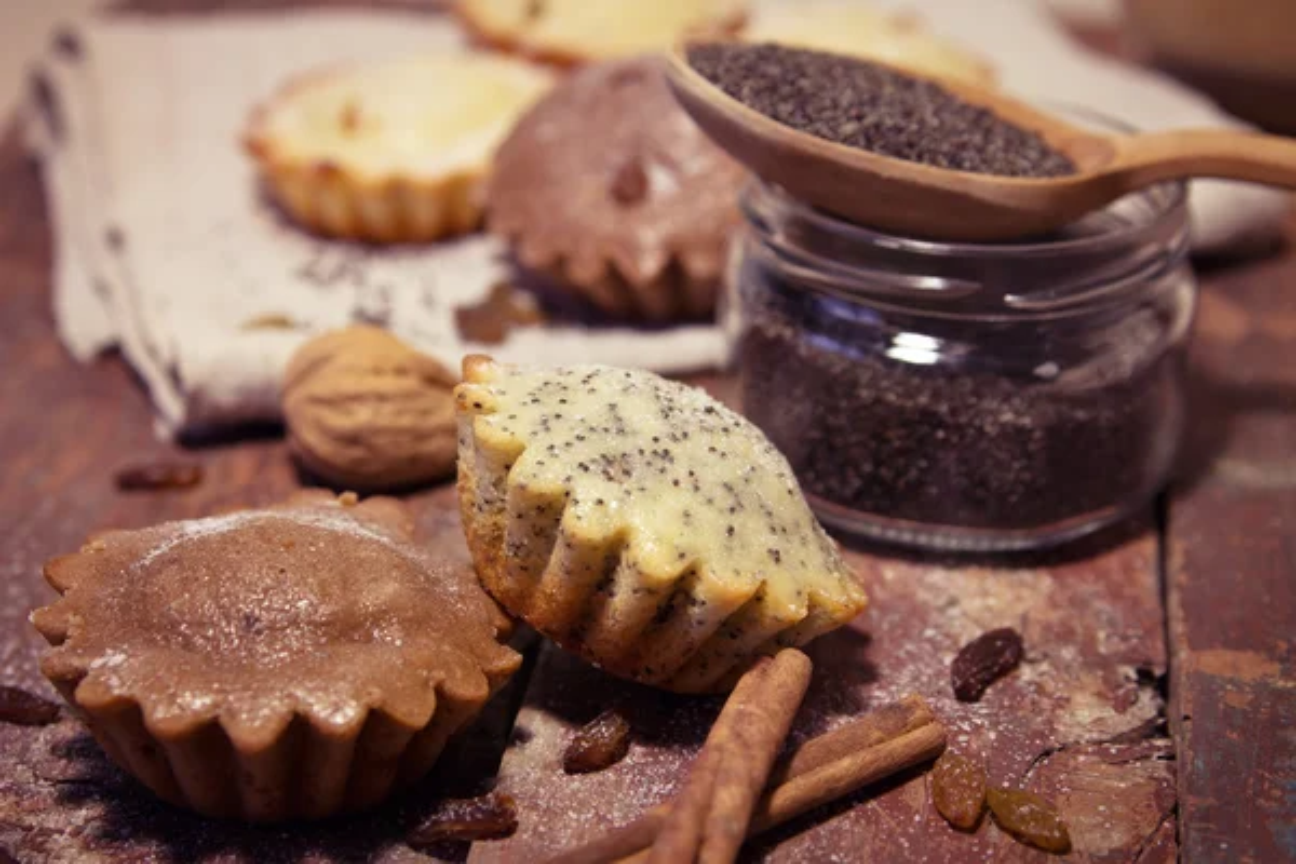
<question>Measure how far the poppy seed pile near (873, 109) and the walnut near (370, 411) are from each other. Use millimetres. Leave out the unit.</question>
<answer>107</answer>
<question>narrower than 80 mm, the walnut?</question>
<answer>Yes.</answer>
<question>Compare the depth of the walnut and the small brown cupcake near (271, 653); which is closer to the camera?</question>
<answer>small brown cupcake</answer>
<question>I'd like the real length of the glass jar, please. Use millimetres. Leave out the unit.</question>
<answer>78</answer>
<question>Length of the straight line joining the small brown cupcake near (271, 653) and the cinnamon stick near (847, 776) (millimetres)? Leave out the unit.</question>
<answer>88</answer>
